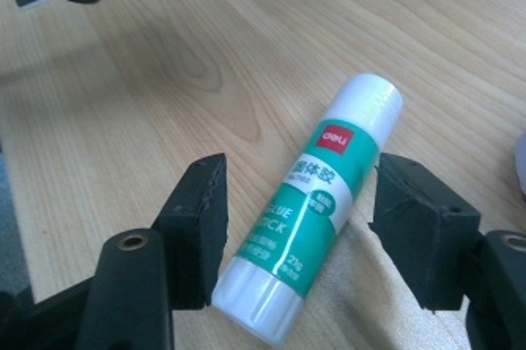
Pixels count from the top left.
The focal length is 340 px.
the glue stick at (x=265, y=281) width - 2.4 cm
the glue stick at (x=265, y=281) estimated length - 9.5 cm
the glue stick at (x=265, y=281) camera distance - 9.5 cm
